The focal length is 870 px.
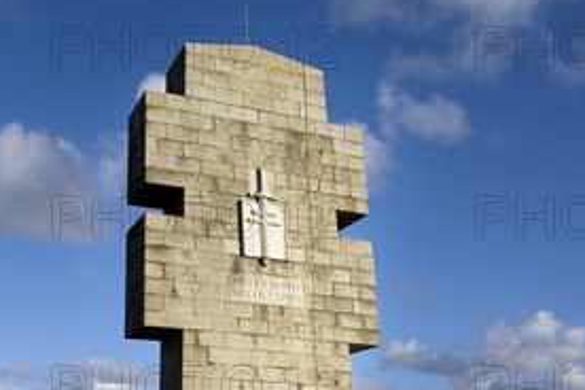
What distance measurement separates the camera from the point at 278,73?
62.9 ft

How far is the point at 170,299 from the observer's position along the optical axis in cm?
1605

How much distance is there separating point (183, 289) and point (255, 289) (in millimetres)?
1493

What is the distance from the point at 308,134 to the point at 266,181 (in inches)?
65.4

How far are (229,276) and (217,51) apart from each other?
4943 mm

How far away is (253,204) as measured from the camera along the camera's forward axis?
17.4m

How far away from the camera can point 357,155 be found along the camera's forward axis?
19.1 m

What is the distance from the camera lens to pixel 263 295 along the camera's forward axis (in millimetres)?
16944

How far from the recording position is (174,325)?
52.2ft

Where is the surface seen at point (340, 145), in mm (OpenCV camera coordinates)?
(1016, -1056, 19077)

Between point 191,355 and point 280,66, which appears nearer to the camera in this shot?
point 191,355

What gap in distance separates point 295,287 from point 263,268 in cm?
77

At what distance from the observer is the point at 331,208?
18425 mm

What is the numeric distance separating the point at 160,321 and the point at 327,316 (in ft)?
11.6

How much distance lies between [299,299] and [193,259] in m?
2.33

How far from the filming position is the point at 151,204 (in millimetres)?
17724

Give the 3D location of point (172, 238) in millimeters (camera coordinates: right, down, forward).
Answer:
(-2266, 823, 16418)

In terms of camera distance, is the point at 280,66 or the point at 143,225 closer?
the point at 143,225

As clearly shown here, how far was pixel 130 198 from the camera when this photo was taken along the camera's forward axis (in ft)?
57.9

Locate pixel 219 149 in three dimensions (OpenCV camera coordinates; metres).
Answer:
(-1.47, -0.90, 17.61)
